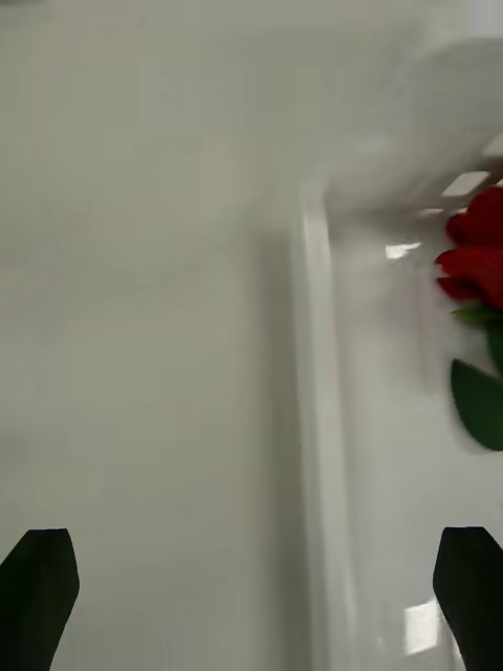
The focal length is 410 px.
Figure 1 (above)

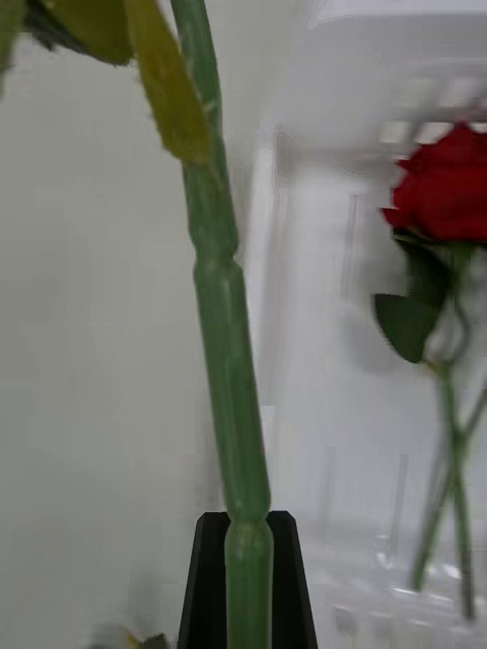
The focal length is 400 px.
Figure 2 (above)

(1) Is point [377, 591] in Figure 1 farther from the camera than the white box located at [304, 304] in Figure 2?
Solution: No.
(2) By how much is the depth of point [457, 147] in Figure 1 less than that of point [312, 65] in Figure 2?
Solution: 11.8 centimetres.
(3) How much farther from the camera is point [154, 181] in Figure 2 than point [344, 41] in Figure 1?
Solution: 6.2 centimetres.
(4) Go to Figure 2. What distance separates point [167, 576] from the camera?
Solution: Approx. 30.9 centimetres.
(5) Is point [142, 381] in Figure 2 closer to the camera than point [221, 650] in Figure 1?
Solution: No.
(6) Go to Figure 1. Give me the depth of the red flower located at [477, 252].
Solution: Approx. 20.6 centimetres.
